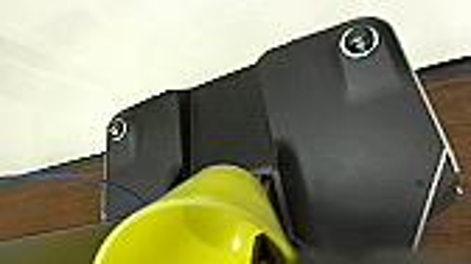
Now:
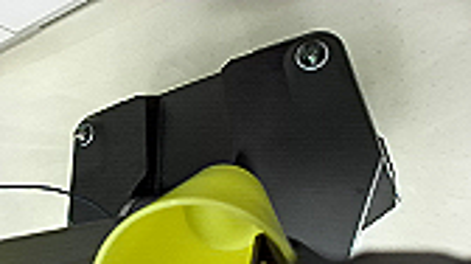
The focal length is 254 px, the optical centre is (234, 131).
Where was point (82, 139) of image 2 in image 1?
[115, 133]
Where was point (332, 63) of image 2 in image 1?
[382, 49]
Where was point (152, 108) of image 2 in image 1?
[184, 102]
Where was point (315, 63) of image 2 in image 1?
[364, 49]
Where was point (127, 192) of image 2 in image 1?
[162, 186]
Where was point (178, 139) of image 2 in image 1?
[212, 132]
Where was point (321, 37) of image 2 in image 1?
[368, 22]
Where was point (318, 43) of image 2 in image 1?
[365, 28]
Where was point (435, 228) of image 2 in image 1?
out of view
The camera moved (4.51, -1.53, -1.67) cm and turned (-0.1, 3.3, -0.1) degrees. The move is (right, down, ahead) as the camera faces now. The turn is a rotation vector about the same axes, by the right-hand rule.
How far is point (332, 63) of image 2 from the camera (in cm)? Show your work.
In image 1: (382, 49)
Lens distortion: small
Corrected for the turn = (382, 49) rotated by (0.1, -3.3, 0.1) degrees = (363, 51)
Disparity in x = 363 - 332 = 31 px
Pixels from centre = 363 - 234 = 129 px
Depth = (focal length * move right - pixels from centre * move ahead) / disparity = (254 * 4.51 - 129 * (-1.67)) / 31 = (1145.54 - (-215.43)) / 31 = 1360.97 / 31 = 43.9 cm
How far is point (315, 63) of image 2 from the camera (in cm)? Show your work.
In image 1: (364, 49)
Lens distortion: small
Corrected for the turn = (364, 49) rotated by (0.1, -3.3, 0.1) degrees = (346, 51)
Disparity in x = 346 - 315 = 31 px
Pixels from centre = 346 - 234 = 112 px
Depth = (focal length * move right - pixels from centre * move ahead) / disparity = (254 * 4.51 - 112 * (-1.67)) / 31 = (1145.54 - (-187.04)) / 31 = 1332.58 / 31 = 43.0 cm
